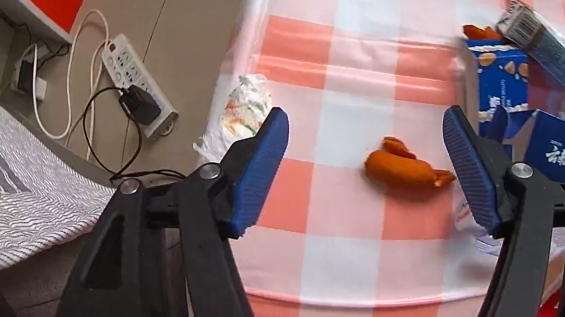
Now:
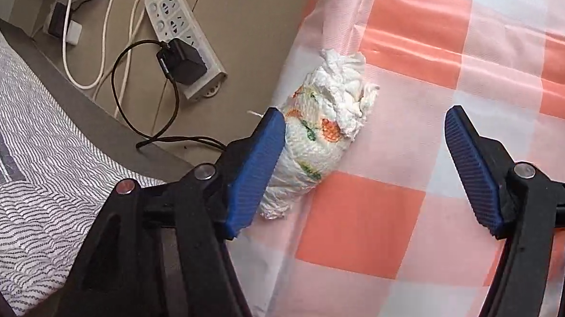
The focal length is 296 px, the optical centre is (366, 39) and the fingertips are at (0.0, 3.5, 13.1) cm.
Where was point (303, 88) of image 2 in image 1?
[236, 103]
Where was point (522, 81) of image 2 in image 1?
[378, 78]
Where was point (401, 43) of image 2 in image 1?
[283, 62]
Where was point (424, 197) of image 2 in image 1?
[313, 167]
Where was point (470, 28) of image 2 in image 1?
[332, 47]
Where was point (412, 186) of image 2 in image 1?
[303, 159]
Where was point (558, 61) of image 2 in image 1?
[410, 60]
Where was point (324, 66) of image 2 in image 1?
[249, 86]
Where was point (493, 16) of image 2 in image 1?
[351, 36]
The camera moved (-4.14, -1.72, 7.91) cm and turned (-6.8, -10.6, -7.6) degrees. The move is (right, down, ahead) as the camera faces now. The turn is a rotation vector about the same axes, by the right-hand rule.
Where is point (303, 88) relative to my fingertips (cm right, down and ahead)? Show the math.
Same point in image 1: (236, 103)
Lens distortion: too large to triangulate
Depth by eye ≈ 13.7 cm
Right of the camera = (x - centre x) · depth / focal length = (303 - 366) · 13.7 / 296 = -2.9 cm
Down from the camera = (y - centre y) · depth / focal length = (88 - 39) · 13.7 / 296 = 2.3 cm
From the fingertips = (right, down, depth) - fingertips = (-2.9, 2.3, 13.7) - (0.0, 3.5, 13.1) = (-2.9, -1.2, 0.6) cm
Would closing now pinch that exact spot? maybe
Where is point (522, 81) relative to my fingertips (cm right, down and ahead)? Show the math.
Same point in image 1: (378, 78)
Lens distortion: too large to triangulate
Depth by eye ≈ 15.8 cm
Right of the camera ≈ 9.3 cm
Down from the camera ≈ 2.5 cm
From the fingertips = (right, down, depth) - fingertips = (9.3, 2.5, 15.8) - (0.0, 3.5, 13.1) = (9.3, -1.0, 2.7) cm
Would closing now pinch that exact spot? no
